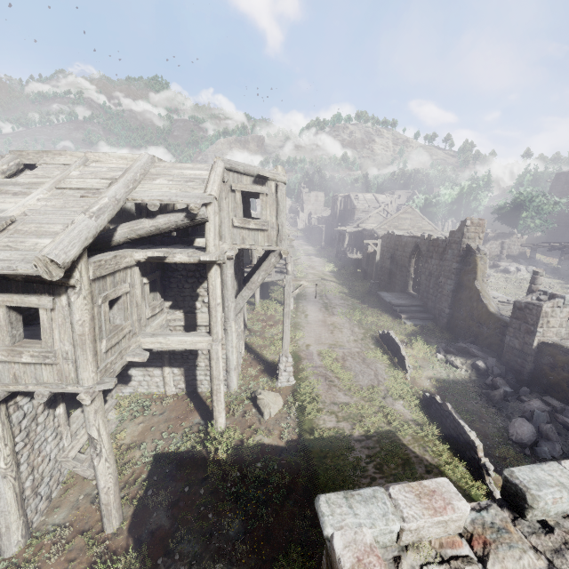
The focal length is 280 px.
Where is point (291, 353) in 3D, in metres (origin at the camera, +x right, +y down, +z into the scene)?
(0.35, 3.62, 14.95)

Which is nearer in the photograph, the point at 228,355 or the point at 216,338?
the point at 216,338

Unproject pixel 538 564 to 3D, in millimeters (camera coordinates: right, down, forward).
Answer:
(2230, 2465, 2500)

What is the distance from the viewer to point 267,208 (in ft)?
35.1

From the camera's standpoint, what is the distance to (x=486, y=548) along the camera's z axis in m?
2.61

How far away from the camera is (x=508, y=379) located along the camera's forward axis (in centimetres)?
1277

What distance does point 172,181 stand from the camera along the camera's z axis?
29.1 ft

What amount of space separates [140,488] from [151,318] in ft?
16.8

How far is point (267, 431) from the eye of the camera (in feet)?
33.5

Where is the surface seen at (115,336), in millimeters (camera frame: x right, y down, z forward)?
(-4535, 1393, 7617)

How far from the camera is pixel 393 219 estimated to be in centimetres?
3547

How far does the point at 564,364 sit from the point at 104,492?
16.2m

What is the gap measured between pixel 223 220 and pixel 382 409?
9414 millimetres

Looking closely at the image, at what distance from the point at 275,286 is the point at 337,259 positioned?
70.8 ft

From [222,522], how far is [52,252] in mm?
7842

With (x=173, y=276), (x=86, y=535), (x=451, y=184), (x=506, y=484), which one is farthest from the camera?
(x=451, y=184)

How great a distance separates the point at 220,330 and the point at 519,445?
11160 millimetres

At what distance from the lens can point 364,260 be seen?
3170 centimetres

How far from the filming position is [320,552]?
23.5 ft

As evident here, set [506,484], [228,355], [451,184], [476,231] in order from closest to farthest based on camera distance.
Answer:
[506,484]
[228,355]
[476,231]
[451,184]

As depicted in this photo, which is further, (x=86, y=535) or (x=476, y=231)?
(x=476, y=231)

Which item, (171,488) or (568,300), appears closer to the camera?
(171,488)

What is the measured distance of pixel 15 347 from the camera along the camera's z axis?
6.43 meters
